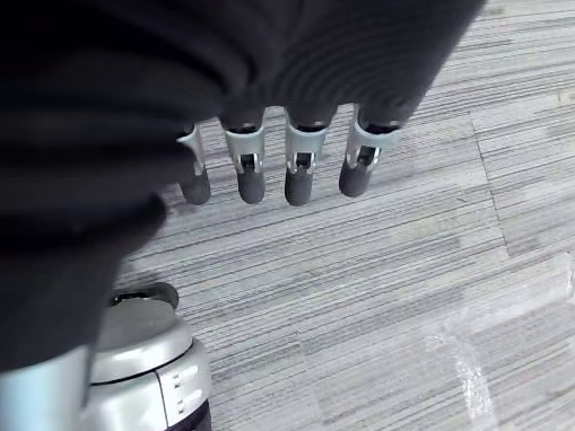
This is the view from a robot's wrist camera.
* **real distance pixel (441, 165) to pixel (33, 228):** 654 mm
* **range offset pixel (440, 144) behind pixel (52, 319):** 544 mm
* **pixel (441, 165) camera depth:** 644 mm
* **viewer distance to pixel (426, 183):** 635 mm
